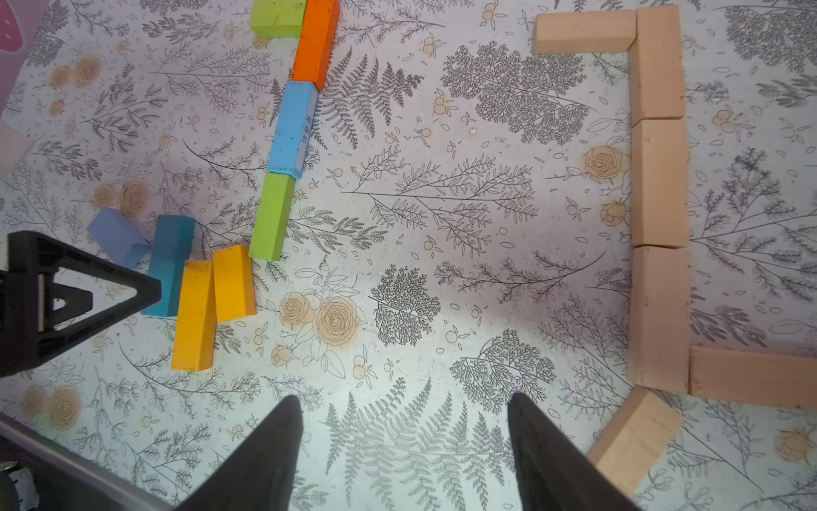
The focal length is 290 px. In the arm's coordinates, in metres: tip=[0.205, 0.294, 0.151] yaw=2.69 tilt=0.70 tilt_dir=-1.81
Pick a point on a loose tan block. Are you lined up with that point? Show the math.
Loose tan block: at (632, 437)
Where the gripper would land if lowered straight down: (435, 357)
Offset right in the image ~ 0.129 m
Offset up in the image ~ -0.042 m
Image right, in the arm's axes = (cos(yaw), sin(yaw)) = (cos(2.69), sin(2.69)) = (-0.900, 0.436)
Image up, in the arm's axes = (-sin(yaw), cos(yaw)) = (-0.436, -0.900)
Move = offset right * image right + offset up * image up = 0.129 * (-0.900, 0.436) + (-0.042) * (-0.436, -0.900) = (-0.098, 0.094) m
Target = tip + move = (0.205, 0.294) + (-0.098, 0.094) = (0.107, 0.388) m
Distance to move = sqrt((-0.098)**2 + 0.094**2) = 0.136 m
Lined up (within 0.02 m)? 0.136 >= 0.02, so no
